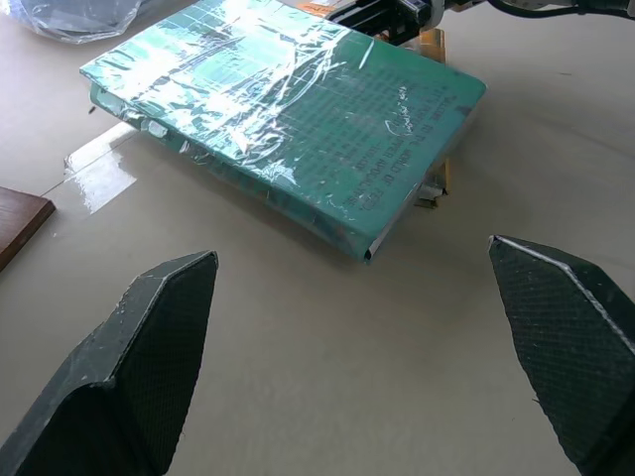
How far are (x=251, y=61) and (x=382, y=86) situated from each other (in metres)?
0.096

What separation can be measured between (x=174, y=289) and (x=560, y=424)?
0.077 metres

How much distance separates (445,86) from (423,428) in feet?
0.710

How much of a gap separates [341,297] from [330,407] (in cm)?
5.6

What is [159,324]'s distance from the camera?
6.8 centimetres

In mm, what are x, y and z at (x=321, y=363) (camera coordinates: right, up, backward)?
(2, -60, -189)

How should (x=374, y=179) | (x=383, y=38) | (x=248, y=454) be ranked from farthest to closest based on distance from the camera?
(x=383, y=38), (x=374, y=179), (x=248, y=454)

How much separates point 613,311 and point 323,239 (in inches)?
6.63

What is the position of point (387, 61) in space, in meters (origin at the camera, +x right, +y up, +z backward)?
(0.050, 0.128, -0.280)

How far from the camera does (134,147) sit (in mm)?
279

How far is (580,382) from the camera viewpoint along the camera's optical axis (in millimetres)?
67

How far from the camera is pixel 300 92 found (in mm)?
264

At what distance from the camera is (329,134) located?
24.4 centimetres

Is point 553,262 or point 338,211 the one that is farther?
point 338,211

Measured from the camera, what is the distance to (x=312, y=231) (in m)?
0.227

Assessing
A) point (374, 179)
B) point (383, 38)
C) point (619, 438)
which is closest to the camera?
point (619, 438)

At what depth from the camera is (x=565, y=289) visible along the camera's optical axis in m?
0.072

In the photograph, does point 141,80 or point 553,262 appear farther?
point 141,80

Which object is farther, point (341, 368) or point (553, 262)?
point (341, 368)

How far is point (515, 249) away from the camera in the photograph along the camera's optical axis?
0.088m

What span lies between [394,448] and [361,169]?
145mm

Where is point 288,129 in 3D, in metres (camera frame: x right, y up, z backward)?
(-0.018, 0.069, -0.246)

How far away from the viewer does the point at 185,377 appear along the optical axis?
0.253 feet
